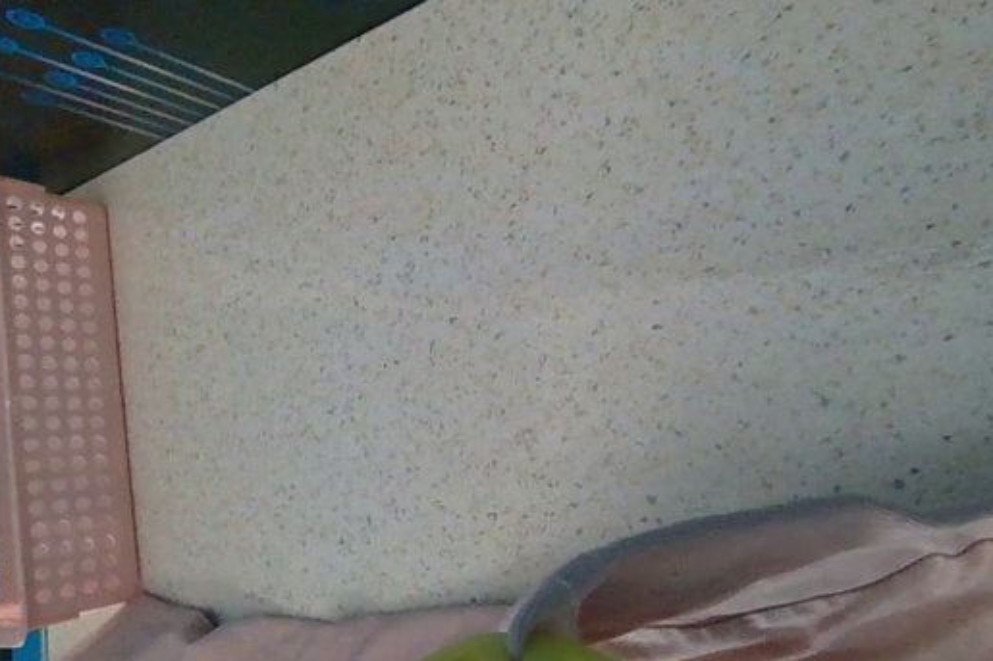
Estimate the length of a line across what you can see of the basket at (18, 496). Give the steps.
Physical size ≈ 31.8 cm
Edges: (3, 179), (26, 635)
Size in pixels = sqrt((26 - 3)^2 + (635 - 179)^2) = 457 px
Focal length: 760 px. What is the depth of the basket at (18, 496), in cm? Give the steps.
Depth = focal length * physical size / size in pixels = 760 * 31.8 / 457 = 52.9 cm
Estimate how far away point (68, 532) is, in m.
0.52
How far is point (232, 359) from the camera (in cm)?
48.7
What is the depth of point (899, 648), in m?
0.23
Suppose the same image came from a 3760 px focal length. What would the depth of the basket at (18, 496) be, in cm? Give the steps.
Depth = focal length * physical size / size in pixels = 3760 * 31.8 / 457 = 261.6 cm
